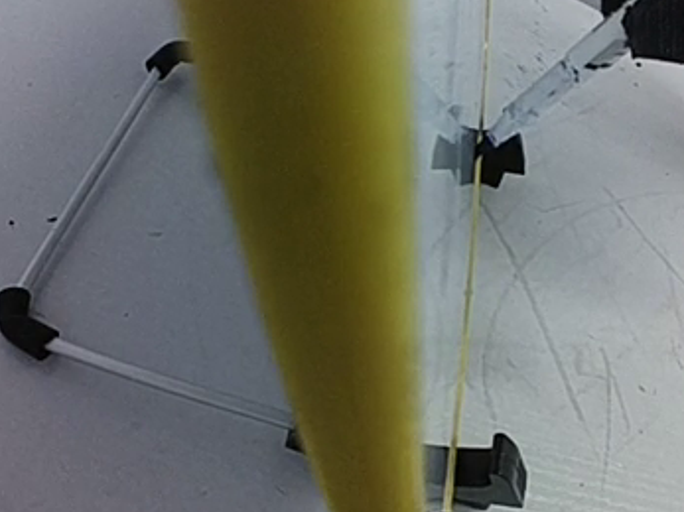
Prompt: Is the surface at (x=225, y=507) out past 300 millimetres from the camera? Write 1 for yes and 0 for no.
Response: 0

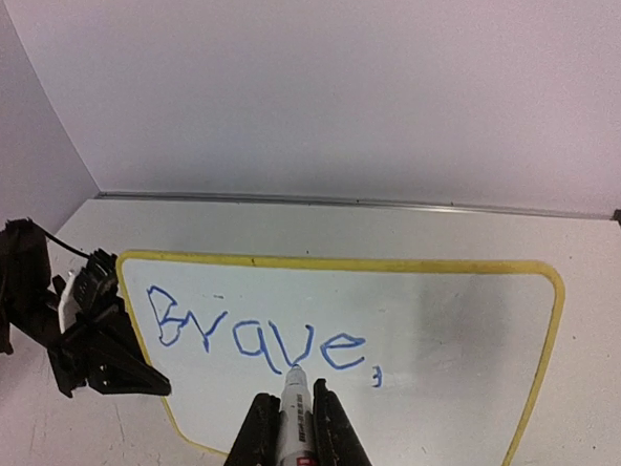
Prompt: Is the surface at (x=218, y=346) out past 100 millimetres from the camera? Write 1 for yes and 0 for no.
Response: 1

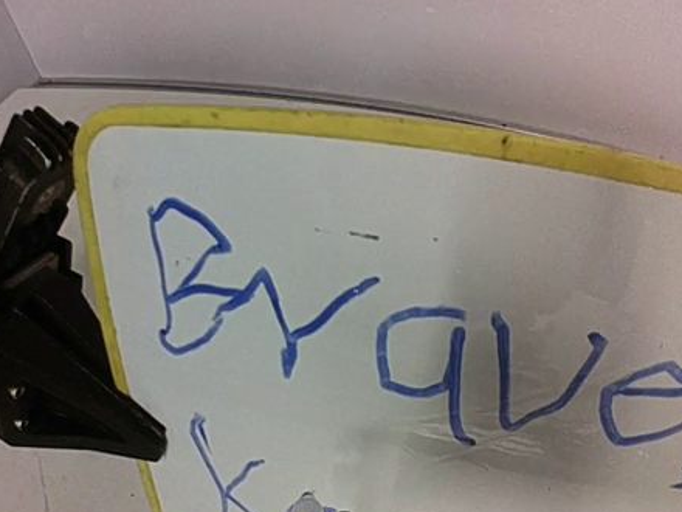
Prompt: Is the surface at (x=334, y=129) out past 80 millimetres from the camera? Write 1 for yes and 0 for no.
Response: 1

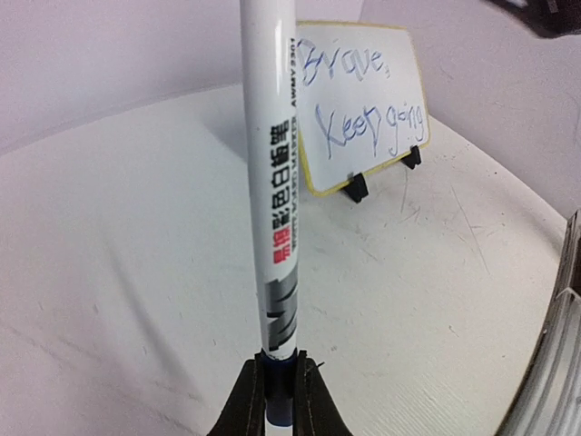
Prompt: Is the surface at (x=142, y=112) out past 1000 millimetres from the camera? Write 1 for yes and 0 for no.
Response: 0

